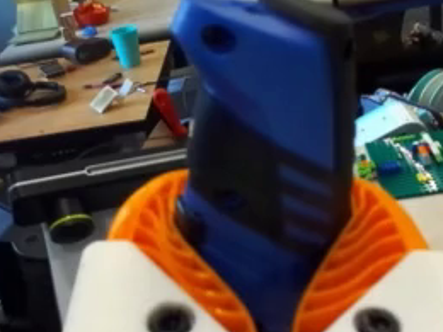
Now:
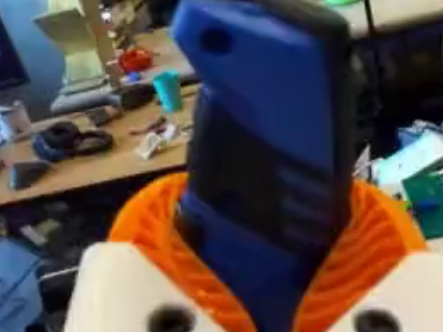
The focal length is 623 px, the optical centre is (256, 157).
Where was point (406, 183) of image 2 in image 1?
[369, 146]
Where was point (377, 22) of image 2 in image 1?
out of view
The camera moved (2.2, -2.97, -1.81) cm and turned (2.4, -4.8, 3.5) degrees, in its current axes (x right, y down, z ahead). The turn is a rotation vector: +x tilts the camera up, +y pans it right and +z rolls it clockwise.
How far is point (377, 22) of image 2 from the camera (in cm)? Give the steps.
Same point in image 1: out of view, so can't triangulate
Depth ~ 219.1 cm
